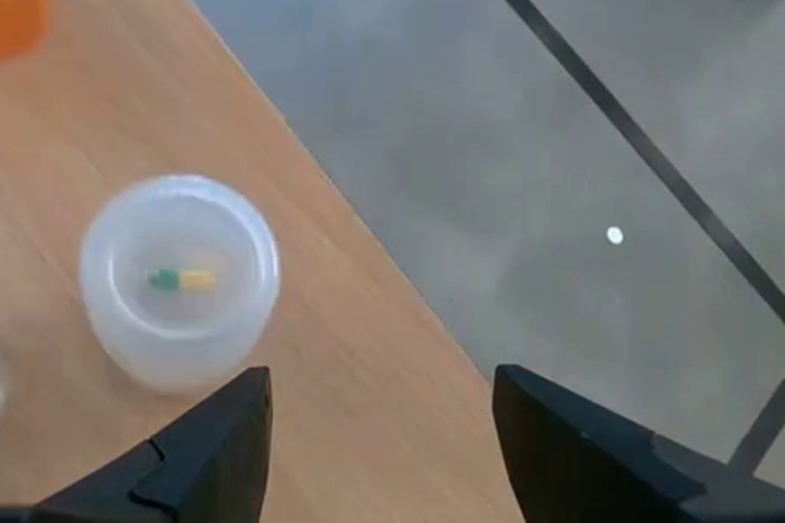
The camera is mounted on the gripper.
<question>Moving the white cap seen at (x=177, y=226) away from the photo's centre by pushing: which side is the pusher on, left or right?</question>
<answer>right</answer>
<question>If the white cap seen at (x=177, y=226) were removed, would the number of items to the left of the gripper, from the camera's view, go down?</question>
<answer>yes</answer>
